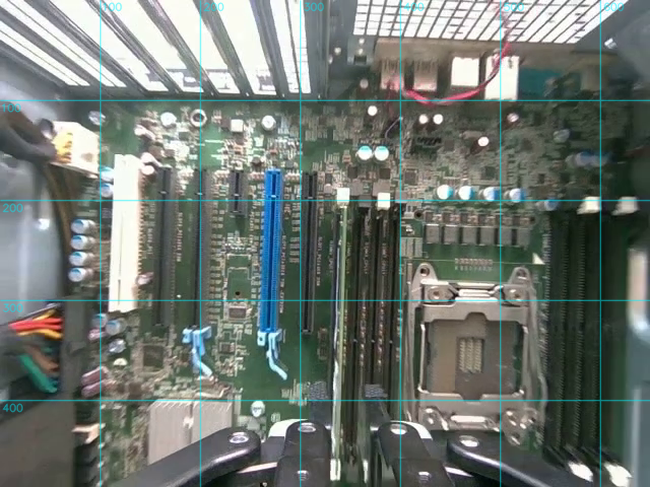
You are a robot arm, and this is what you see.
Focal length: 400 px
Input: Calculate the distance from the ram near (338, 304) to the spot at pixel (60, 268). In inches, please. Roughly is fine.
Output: about 6 inches
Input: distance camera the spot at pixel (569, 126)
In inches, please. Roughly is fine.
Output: about 9 inches
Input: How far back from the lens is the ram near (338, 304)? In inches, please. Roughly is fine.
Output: about 9 inches
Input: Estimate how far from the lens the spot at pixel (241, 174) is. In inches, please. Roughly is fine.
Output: about 9 inches
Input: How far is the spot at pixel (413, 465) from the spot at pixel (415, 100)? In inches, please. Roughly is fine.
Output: about 8 inches
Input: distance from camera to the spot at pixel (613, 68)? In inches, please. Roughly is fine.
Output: about 9 inches
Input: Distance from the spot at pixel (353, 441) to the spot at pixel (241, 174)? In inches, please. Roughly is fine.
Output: about 7 inches
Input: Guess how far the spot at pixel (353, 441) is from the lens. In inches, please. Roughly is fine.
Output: about 9 inches
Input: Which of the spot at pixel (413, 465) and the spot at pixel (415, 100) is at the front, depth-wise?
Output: the spot at pixel (413, 465)
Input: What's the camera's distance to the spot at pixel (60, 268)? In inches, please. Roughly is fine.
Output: about 9 inches
